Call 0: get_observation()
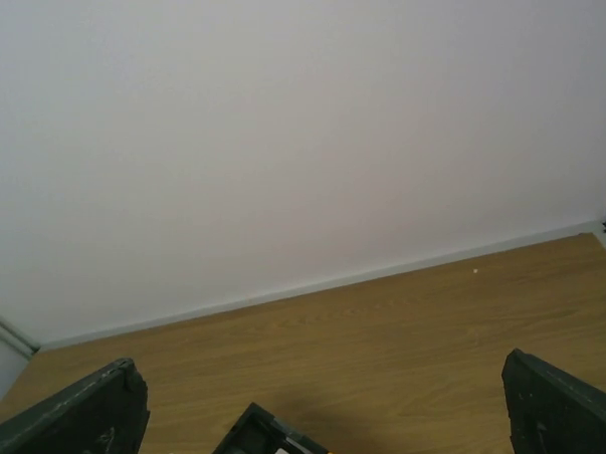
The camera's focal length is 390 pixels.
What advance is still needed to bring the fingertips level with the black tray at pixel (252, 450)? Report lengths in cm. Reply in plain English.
Roughly 23.6 centimetres ahead of the tips.

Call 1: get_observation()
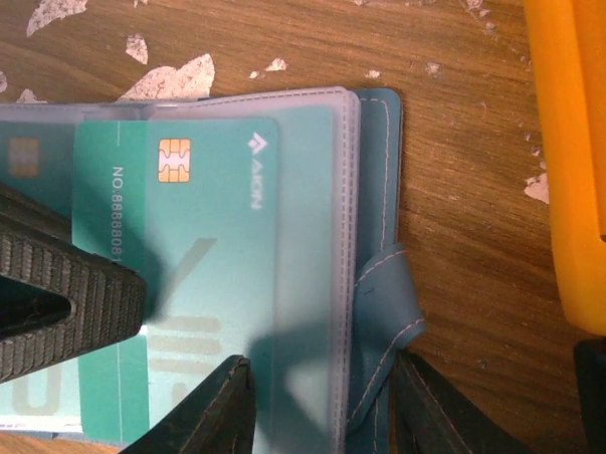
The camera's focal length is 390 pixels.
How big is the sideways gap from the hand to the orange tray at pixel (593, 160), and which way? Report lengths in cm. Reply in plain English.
It's 4.3 centimetres right.

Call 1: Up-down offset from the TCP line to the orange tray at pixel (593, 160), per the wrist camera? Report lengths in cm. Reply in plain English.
Estimate: 5.6 centimetres up.

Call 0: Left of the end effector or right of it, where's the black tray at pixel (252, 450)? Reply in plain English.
Left.

